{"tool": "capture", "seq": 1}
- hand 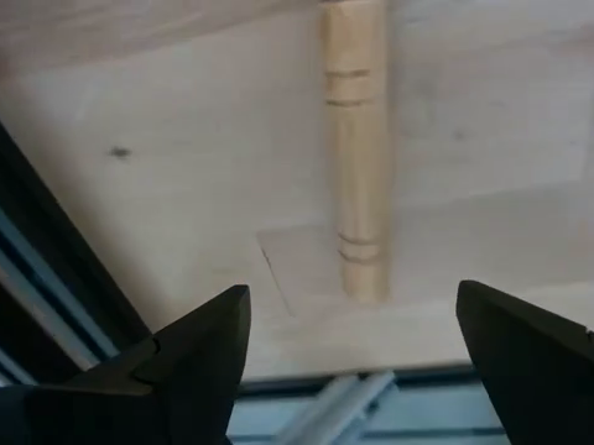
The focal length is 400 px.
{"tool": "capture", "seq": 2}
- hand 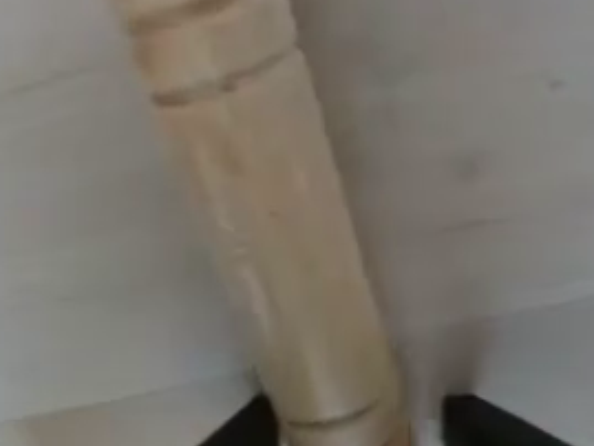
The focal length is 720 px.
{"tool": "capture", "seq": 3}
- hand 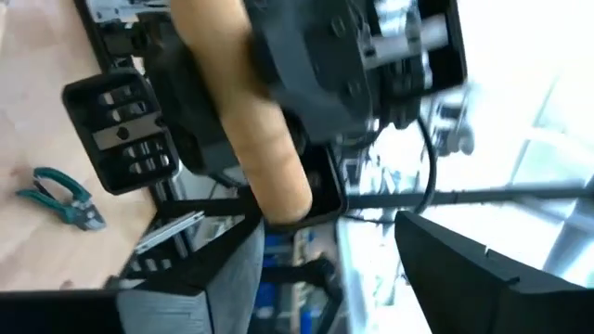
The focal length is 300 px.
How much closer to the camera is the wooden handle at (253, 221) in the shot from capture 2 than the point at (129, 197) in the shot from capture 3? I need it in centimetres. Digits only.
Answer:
50.4
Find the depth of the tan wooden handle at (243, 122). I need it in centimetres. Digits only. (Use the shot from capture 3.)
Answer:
8.1
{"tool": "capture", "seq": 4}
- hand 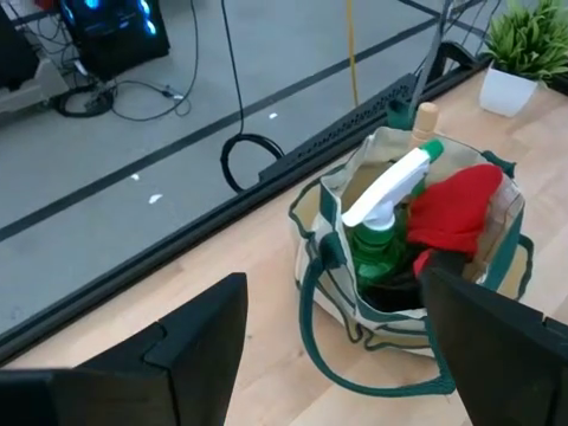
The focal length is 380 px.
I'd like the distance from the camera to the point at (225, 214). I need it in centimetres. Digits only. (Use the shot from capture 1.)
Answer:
15.3
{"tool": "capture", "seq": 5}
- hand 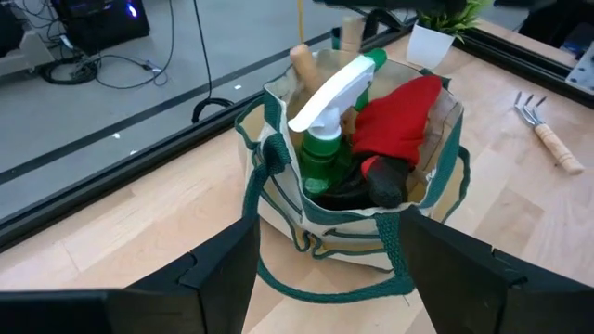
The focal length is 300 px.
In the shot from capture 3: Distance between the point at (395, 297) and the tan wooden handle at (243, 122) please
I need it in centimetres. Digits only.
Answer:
441.3
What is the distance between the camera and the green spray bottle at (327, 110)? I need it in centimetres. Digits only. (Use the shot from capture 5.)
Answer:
22.0
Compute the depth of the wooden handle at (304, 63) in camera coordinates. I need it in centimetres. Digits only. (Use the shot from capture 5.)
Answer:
24.2
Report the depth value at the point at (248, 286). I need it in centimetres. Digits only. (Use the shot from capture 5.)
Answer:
9.0
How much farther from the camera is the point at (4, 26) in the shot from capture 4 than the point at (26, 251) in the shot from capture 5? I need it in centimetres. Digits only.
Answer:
154.4
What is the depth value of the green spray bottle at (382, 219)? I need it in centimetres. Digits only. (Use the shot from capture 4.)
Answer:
29.4
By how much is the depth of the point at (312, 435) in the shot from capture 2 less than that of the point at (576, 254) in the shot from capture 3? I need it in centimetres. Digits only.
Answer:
215.5
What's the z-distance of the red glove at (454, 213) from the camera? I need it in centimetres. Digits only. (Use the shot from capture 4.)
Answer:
28.8
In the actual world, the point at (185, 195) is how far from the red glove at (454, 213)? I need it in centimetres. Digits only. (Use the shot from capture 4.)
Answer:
144.6
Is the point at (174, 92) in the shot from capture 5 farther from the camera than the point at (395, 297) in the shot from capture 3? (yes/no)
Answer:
No.
